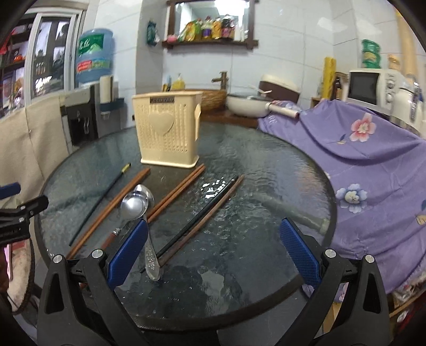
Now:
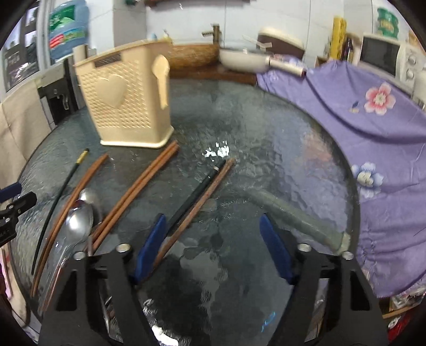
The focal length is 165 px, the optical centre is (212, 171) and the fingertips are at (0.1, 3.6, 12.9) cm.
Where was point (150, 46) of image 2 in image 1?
[195, 96]
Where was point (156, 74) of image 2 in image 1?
[196, 116]
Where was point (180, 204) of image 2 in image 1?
[207, 202]
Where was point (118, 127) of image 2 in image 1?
[160, 150]
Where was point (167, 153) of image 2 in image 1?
[197, 171]
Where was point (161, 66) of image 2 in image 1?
[198, 111]
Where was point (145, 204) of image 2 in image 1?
[182, 201]
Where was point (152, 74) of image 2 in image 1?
[194, 115]
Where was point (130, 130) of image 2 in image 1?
[169, 153]
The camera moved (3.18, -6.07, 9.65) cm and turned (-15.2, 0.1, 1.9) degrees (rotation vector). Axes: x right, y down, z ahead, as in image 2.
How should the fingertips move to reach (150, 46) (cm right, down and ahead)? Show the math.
In image 1: (195, 96)
Lens distortion: too large to triangulate
Depth by eye: about 13.6 cm
Right of the camera: about -7.1 cm
Down from the camera: about -14.2 cm
Offset = (right, down, depth) - fingertips = (-7.1, -14.2, 13.6) - (0.1, 3.6, 12.9) = (-7.2, -17.8, 0.7) cm
Between the fingers? no
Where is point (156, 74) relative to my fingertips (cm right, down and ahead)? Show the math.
In image 1: (196, 116)
Lens distortion: too large to triangulate
Depth by eye: about 17.4 cm
Right of the camera: about -7.1 cm
Down from the camera: about -12.4 cm
Offset = (right, down, depth) - fingertips = (-7.1, -12.4, 17.4) - (0.1, 3.6, 12.9) = (-7.2, -16.0, 4.5) cm
Between the fingers? no
